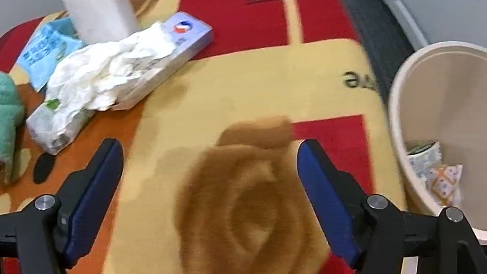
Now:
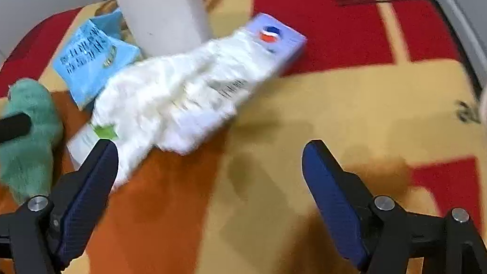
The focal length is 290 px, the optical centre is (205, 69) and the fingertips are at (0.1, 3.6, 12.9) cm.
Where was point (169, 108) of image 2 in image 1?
[98, 81]
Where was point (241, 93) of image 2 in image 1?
[155, 71]
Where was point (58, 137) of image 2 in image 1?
[20, 117]
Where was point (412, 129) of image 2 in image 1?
[300, 94]
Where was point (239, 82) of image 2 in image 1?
[153, 61]
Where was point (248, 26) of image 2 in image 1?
[166, 21]
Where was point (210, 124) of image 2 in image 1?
[129, 92]
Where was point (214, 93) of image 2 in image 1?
[132, 68]
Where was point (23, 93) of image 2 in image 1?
out of view
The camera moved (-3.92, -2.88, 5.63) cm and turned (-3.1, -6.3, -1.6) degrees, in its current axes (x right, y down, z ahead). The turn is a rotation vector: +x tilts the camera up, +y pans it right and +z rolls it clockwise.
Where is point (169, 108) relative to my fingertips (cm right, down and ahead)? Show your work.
In image 1: (98, 81)
Lens distortion: small
Without the rotation = (98, 81) rotated by (3.1, 6.3, 1.6) degrees = (133, 63)
Shift in y = 63 - 108 = -45 px
Pixels from centre = 63 - 69 = -6 px
Depth = (focal length × move down - pixels from centre × move ahead) / shift = (290 × (-2.88) - (-6) × 5.63) / (-45) = (-835.2 - (-33.78)) / (-45) = -801.42 / (-45) = 17.8 cm
Right of the camera = (x - centre x) × depth / focal length = (169 - 205) × 17.8 / 290 = -2.2 cm
Down from the camera = (y - centre y) × depth / focal length = (108 - 69) × 17.8 / 290 = 2.4 cm
From the fingertips = (right, down, depth) - fingertips = (-2.2, 2.4, 17.8) - (0.1, 3.6, 12.9) = (-2.3, -1.2, 4.9) cm
Between the fingers? no
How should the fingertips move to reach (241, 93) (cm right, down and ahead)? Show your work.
In image 1: (155, 71)
Lens distortion: small
Without the rotation = (155, 71) rotated by (3.1, 6.3, 1.6) degrees = (187, 54)
Shift in x = 187 - 241 = -54 px
Pixels from centre = 187 - 205 = -18 px
Depth = (focal length × move right - pixels from centre × move ahead) / shift = (290 × (-3.92) - (-18) × 5.63) / (-54) = (-1136.8 - (-101.34)) / (-54) = -1035.46 / (-54) = 19.2 cm
Right of the camera = (x - centre x) × depth / focal length = (241 - 205) × 19.2 / 290 = 2.4 cm
Down from the camera = (y - centre y) × depth / focal length = (93 - 69) × 19.2 / 290 = 1.6 cm
From the fingertips = (right, down, depth) - fingertips = (2.4, 1.6, 19.2) - (0.1, 3.6, 12.9) = (2.3, -2.0, 6.3) cm
Between the fingers? no
